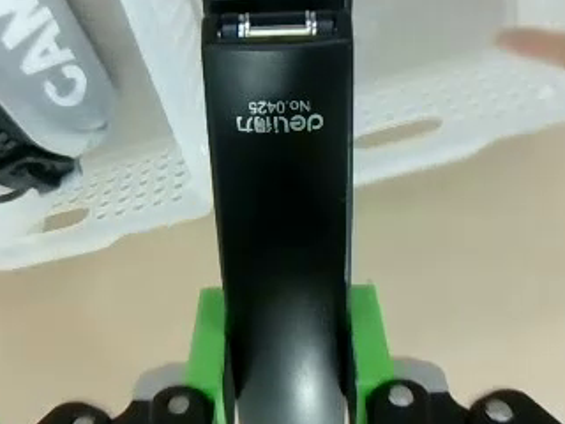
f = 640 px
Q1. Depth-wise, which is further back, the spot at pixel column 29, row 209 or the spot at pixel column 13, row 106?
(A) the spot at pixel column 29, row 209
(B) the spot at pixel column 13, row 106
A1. A

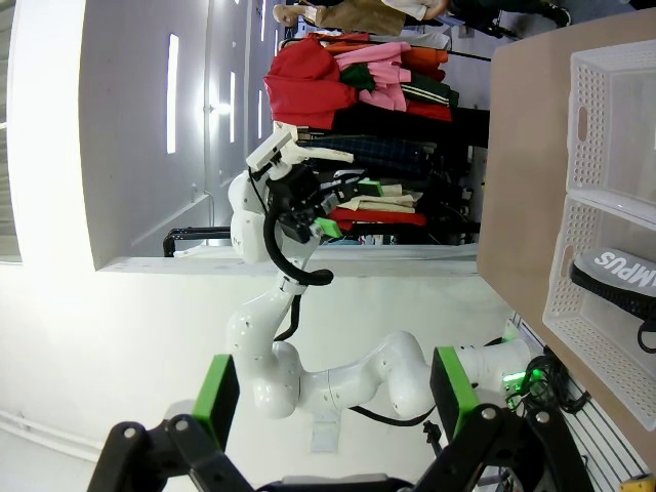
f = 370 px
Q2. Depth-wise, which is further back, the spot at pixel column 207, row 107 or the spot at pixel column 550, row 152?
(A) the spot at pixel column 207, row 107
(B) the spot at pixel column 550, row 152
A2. A

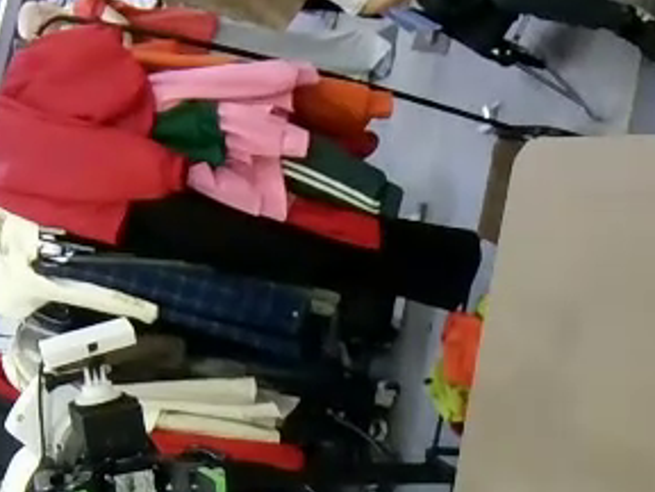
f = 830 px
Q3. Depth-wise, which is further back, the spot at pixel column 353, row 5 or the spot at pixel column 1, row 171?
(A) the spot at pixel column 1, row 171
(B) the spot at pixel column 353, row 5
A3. B

